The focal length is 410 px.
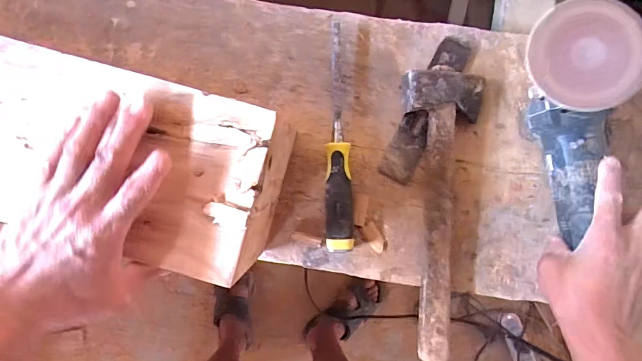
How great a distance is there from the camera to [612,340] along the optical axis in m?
0.340

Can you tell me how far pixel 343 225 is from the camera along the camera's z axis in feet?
1.494

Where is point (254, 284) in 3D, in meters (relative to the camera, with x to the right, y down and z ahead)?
(-0.187, 0.292, 1.143)

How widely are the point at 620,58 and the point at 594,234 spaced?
160 mm

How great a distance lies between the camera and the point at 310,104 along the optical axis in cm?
48.1

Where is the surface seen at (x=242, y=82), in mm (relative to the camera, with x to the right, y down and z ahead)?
(-94, -117, 488)

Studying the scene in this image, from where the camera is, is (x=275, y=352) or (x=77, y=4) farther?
(x=275, y=352)

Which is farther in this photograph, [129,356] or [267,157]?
[129,356]

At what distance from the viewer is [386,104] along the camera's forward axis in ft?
1.556

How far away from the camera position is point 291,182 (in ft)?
1.588

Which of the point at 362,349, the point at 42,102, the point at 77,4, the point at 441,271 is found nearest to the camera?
the point at 42,102

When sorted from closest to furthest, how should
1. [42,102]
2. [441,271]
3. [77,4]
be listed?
[42,102], [441,271], [77,4]

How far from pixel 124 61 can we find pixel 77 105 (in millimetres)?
177

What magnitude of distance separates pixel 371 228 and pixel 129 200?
0.888 feet

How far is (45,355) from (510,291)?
4.144 ft

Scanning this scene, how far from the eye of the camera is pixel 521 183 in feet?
1.530

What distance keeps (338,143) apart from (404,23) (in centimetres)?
16.3

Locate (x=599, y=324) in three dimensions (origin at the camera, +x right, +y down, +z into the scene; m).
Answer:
(0.237, 0.122, 0.347)

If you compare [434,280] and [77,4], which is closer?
[434,280]

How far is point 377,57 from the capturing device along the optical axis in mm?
477

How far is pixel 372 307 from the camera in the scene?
3.725 feet

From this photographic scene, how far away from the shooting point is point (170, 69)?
0.491m
